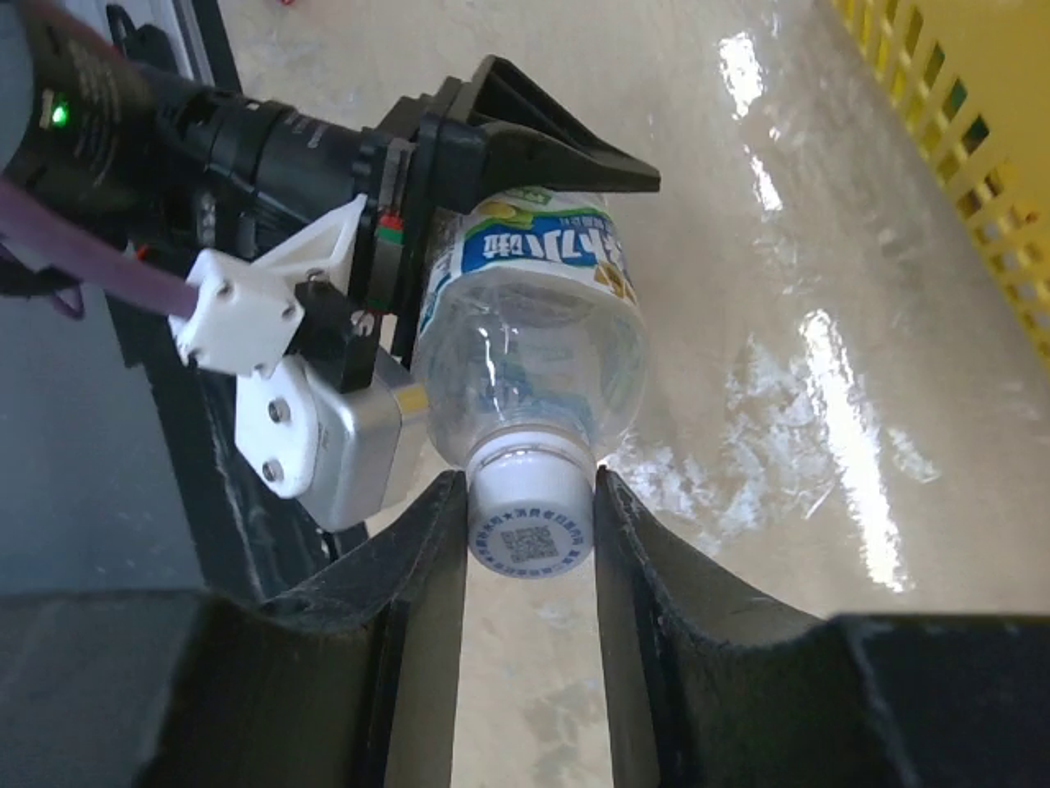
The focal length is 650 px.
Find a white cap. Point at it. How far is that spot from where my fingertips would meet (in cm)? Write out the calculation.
Where the fingertips would meet: pixel (531, 481), depth: about 14.9 cm
White cap: pixel (530, 476), depth: about 13.5 cm
Ahead = object depth - fingertip depth = 13.5 - 14.9 = -1.4 cm
Right of the fingertips: about 0.0 cm
Down from the fingertips: about -0.3 cm
Total distance = sqrt(ahead^2 + right^2 + down^2) = sqrt((-1.4)^2 + 0.0^2 + (-0.3)^2) = 1.4 cm
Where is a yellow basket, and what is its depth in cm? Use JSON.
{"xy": [960, 66], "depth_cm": 20.6}
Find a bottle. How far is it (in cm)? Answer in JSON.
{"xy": [530, 357], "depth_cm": 16.3}
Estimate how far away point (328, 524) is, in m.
0.163
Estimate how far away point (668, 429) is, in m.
0.365
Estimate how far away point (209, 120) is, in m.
0.192
